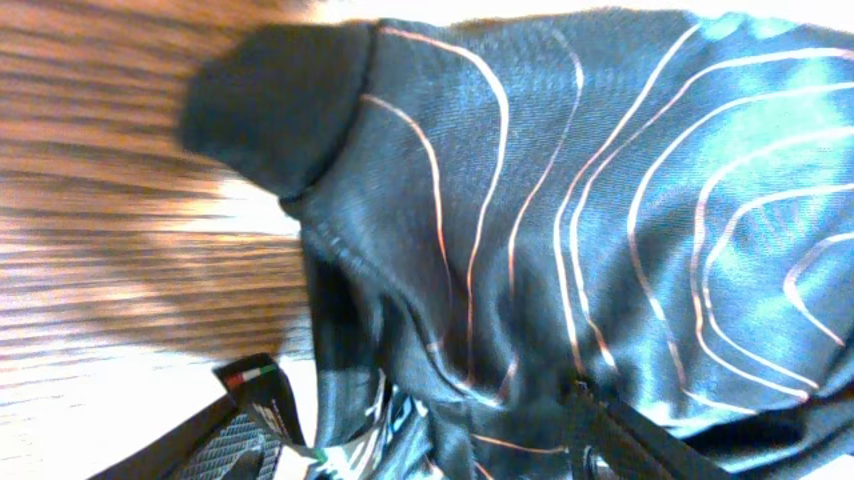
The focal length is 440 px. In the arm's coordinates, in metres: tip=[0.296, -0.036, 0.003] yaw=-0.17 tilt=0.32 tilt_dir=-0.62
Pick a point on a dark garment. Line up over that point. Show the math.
Dark garment: pixel (567, 198)
Where the gripper would land: (423, 394)
Error right in the image ≈ 0.029 m
Error up in the image ≈ 0.043 m
Image right, in the arm's axes = (cos(yaw), sin(yaw)) = (cos(-0.17), sin(-0.17)) = (0.986, -0.169)
Image up, in the arm's axes = (-sin(yaw), cos(yaw)) = (0.169, 0.986)
Move = error right · image right + error up · image up = 0.029 · (0.986, -0.169) + 0.043 · (0.169, 0.986) = (0.036, 0.037) m
Target = tip + move = (0.296, -0.036) + (0.036, 0.037) = (0.332, 0.001) m
Length of the move = √(0.036² + 0.037²) = 0.052 m
Lined up before moving (within 0.02 m)? 0.052 ≥ 0.02, so no
